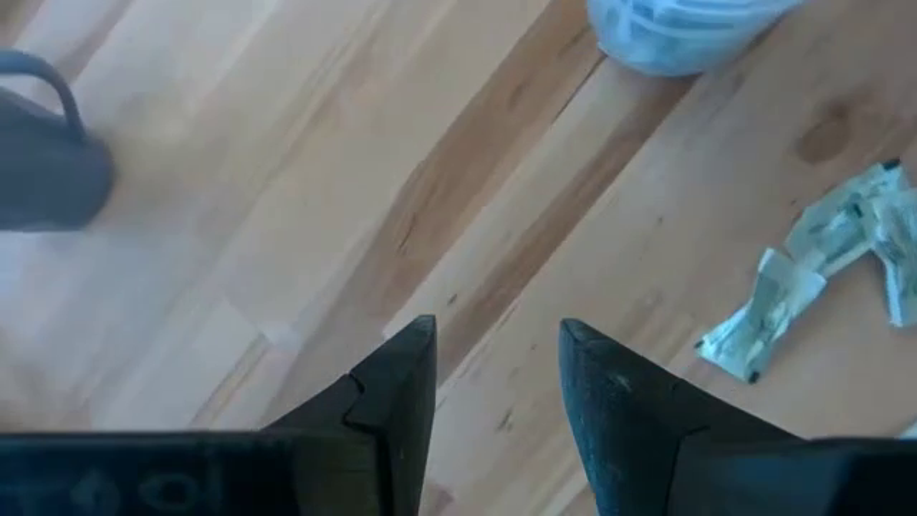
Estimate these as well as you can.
What is the depth gap between the gripper fingertips and the purple mug at <42, 144>, along the approach direction only? No need to be exact. Use a full sentence.
The remaining forward travel before the fingers are even with the purple mug at <42, 144> is 6 inches.
gripper to the purple mug at <42, 144>: go left or go right? Use a full sentence.
The lateral correction needed for the purple mug at <42, 144> is to the left.
